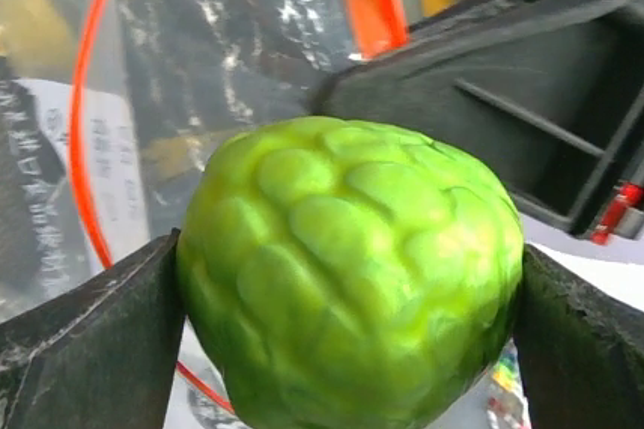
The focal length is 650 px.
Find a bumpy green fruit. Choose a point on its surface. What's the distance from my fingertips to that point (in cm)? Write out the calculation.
Where the fingertips would meet: pixel (346, 249), depth ≈ 14.9 cm
Bumpy green fruit: pixel (351, 243), depth ≈ 10.9 cm
Forward = object depth − fingertip depth = 10.9 − 14.9 = -4.0 cm
Right of the fingertips ≈ 0.1 cm
Down from the fingertips ≈ -0.6 cm
Distance = √(forward² + right² + down²) = √((-4.0)² + 0.1² + (-0.6)²) = 4.0 cm
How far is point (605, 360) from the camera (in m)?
0.09
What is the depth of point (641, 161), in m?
0.18
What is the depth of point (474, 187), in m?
0.12
